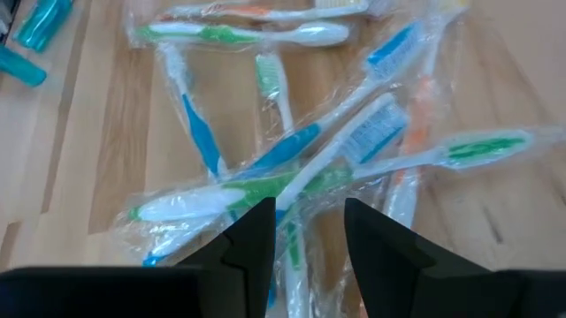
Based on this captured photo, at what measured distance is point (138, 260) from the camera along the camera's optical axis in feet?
0.555

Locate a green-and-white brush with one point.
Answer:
(264, 191)

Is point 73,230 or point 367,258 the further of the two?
point 73,230

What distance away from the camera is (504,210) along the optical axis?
4.55 inches

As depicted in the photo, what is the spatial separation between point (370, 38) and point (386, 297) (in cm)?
14.5

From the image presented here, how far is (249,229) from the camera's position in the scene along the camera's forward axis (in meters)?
0.076

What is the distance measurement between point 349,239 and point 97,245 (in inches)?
6.69

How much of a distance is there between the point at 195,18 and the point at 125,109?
0.092m

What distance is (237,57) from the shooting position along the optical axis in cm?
20.0

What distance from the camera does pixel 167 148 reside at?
19.2cm

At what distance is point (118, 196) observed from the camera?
0.633 feet

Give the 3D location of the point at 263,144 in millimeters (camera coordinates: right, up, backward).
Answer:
(-12, 9, -167)

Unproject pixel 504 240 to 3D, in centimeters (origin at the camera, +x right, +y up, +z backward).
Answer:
(8.8, -3.2, -11.2)

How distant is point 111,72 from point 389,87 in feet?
0.754

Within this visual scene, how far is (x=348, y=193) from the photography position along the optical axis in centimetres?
13.8

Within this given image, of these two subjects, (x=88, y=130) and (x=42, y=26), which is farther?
(x=42, y=26)

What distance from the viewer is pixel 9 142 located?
265 millimetres

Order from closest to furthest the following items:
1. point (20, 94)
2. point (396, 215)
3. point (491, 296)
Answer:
1. point (491, 296)
2. point (396, 215)
3. point (20, 94)
